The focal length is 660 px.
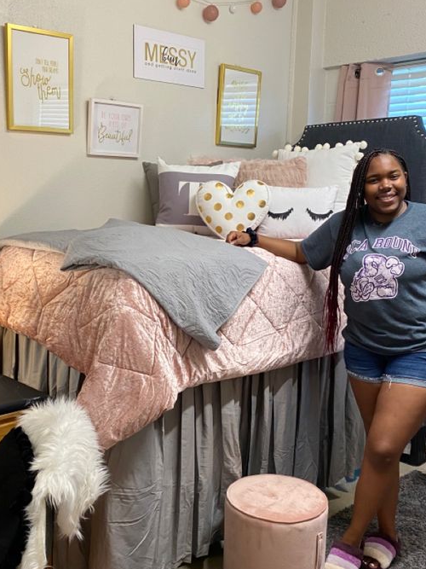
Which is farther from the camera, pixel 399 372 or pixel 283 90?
pixel 283 90

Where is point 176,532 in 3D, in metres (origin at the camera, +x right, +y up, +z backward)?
(-0.12, -0.81, -2.11)

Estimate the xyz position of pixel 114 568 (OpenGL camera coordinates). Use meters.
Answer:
(-0.28, -0.82, -1.85)

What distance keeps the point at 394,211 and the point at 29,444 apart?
1.38 m

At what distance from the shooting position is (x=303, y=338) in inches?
94.1

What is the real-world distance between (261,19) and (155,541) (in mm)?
2735

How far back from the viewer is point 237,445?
7.43 feet

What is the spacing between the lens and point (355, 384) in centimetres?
228

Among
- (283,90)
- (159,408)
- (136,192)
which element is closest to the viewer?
(159,408)

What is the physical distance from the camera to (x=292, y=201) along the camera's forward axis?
2.81 metres

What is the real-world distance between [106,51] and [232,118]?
0.84 m

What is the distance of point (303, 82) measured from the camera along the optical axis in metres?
3.75

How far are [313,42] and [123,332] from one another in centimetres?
254

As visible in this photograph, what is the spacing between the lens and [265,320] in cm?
224

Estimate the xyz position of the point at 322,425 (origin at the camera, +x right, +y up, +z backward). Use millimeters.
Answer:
(450, -581, -2733)

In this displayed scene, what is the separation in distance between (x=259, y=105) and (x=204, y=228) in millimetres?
1119

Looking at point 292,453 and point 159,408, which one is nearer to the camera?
point 159,408

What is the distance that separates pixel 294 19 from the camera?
3749 millimetres

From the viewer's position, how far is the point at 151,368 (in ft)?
5.83

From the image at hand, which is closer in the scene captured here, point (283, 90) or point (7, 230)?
point (7, 230)

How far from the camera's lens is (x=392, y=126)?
126 inches

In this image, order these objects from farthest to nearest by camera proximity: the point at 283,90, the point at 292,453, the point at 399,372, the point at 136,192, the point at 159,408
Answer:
the point at 283,90 → the point at 136,192 → the point at 292,453 → the point at 399,372 → the point at 159,408

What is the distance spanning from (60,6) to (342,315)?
1.68 m
